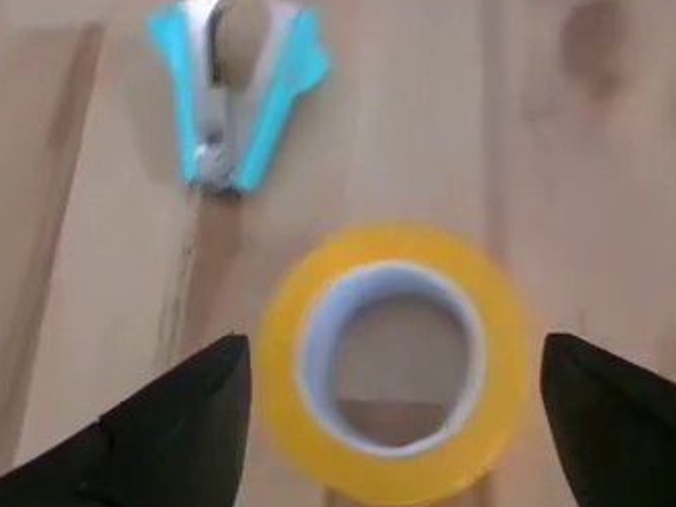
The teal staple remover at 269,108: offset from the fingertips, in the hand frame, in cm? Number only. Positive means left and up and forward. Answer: [3.3, 2.7, 9.3]
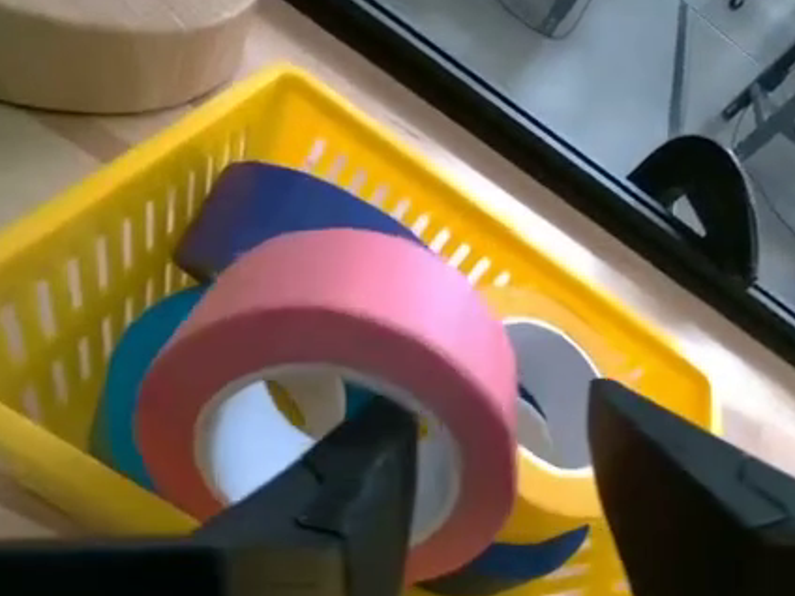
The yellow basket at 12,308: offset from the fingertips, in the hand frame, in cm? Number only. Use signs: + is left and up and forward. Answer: [8.7, 1.8, 0.0]
